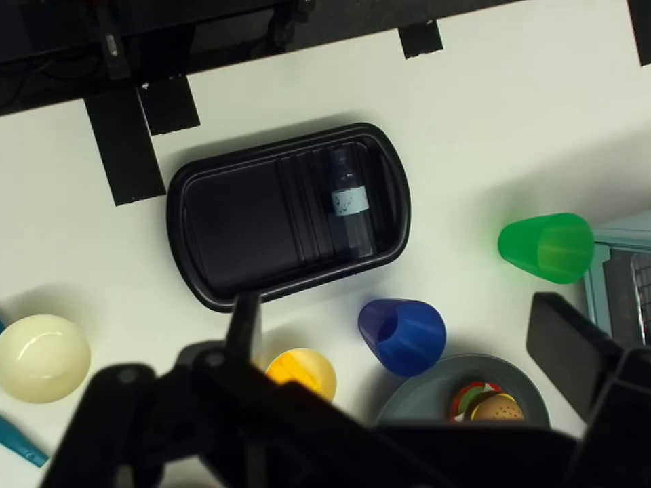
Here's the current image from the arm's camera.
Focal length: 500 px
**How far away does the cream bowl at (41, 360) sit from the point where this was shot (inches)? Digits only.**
17.9

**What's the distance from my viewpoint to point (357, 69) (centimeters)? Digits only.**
54.3

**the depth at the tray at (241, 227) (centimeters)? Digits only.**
51.5

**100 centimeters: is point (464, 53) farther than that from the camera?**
no

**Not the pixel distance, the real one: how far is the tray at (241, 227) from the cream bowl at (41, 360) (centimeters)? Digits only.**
22.9

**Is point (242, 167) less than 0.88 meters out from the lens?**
yes

